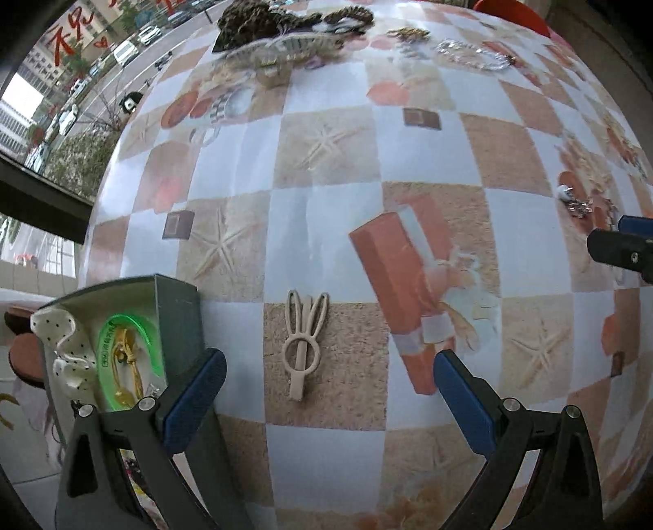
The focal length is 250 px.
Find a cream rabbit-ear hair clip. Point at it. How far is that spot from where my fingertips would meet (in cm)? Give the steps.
Where the fingertips would meet: pixel (329, 344), depth: about 13.1 cm
Cream rabbit-ear hair clip: pixel (305, 334), depth: about 12.1 cm
Ahead = object depth - fingertip depth = 12.1 - 13.1 = -1.0 cm
Right of the fingertips: about -1.2 cm
Down from the fingertips: about -0.8 cm
Distance = sqrt(ahead^2 + right^2 + down^2) = sqrt((-1.0)^2 + (-1.2)^2 + (-0.8)^2) = 1.8 cm
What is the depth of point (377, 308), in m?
0.12
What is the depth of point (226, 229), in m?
0.14
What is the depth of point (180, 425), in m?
0.06
